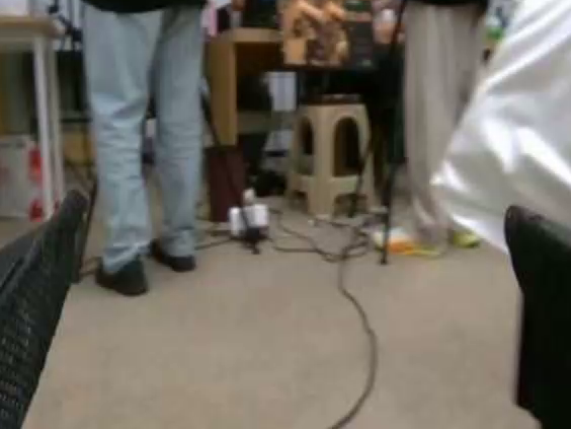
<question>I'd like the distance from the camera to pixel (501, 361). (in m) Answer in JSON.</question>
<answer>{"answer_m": 1.166}</answer>
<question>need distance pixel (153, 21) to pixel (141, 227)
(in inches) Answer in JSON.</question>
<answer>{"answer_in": 19.0}</answer>
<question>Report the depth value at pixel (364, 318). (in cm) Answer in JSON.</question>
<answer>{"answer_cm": 139.3}</answer>
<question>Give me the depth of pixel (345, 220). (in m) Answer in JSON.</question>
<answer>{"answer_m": 2.419}</answer>
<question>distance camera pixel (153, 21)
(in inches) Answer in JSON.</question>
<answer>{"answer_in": 59.9}</answer>
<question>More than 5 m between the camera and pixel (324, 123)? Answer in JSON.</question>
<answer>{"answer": false}</answer>
